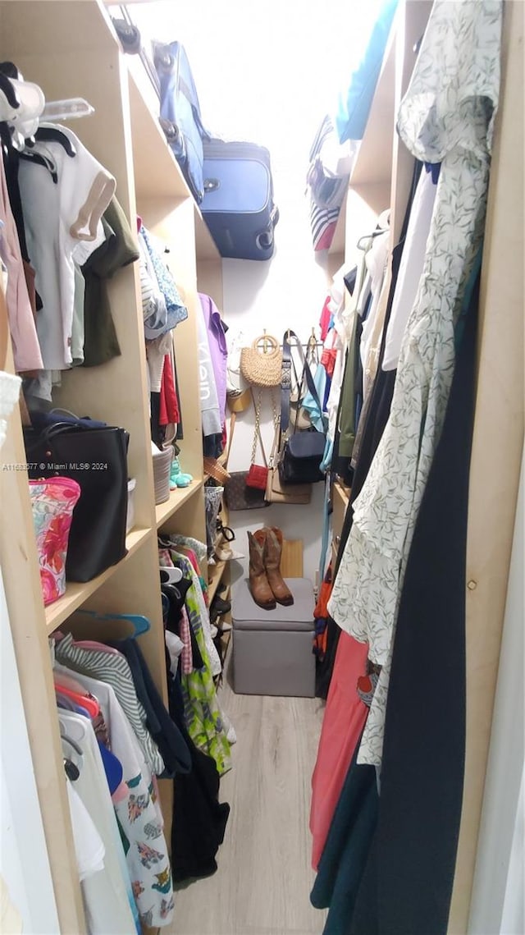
If you stretched a string from the floral print handbag at <52, 529> straight to the black handbag at <95, 490>, how long would it be?
~11.8cm

For the blue suitcase at <180, 113> and the black handbag at <95, 490>, which is farther from the camera?
the blue suitcase

between the white t-shirt at <61, 236> and the spot at <489, 595> which is further from camera
the white t-shirt at <61, 236>

Compute the depth of the floral print handbag at <52, 529> in camera coordinates.
~78.7cm

Please report the distance between the lens and the spot at <414, 773>.
~70.4cm

is the spot at <499, 84> more distant from the lens than the spot at <40, 781>
(Y/N)
N

Estimate the true distance between the blue suitcase at <180, 113> and the white t-shirt at <61, 236>.
~79.1cm

